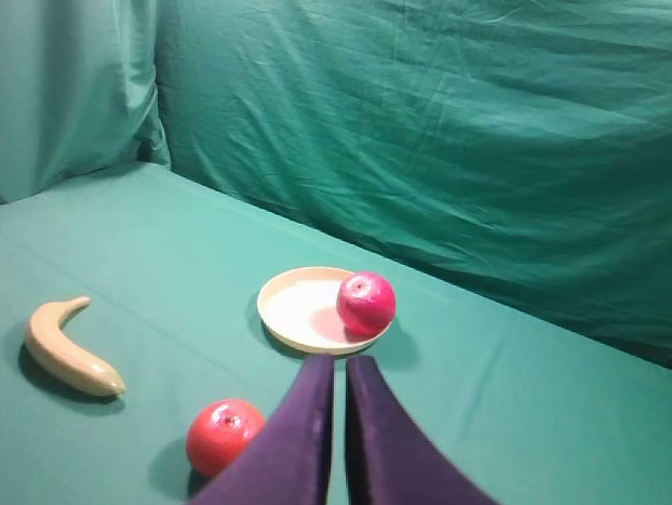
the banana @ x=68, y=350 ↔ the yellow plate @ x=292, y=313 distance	27.3 cm
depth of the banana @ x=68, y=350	58.9 cm
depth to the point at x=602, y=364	70.1 cm
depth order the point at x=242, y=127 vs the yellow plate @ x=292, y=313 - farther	the point at x=242, y=127
